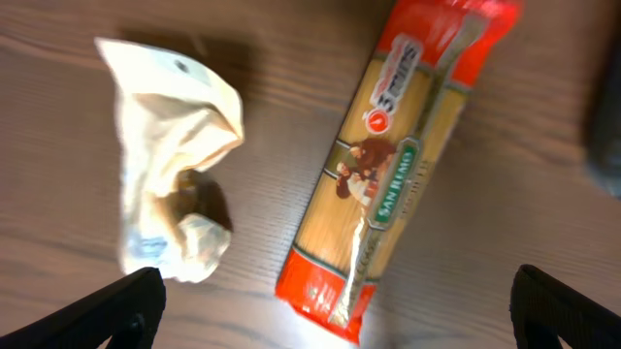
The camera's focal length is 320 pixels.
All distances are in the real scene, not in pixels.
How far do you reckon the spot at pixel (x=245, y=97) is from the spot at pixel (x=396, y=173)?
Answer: 152 millimetres
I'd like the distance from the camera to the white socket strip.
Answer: no white socket strip in this image
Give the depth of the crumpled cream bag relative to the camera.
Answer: 259 millimetres
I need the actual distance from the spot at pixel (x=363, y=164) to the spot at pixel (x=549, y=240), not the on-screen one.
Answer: 197 millimetres
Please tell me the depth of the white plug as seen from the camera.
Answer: not in the image
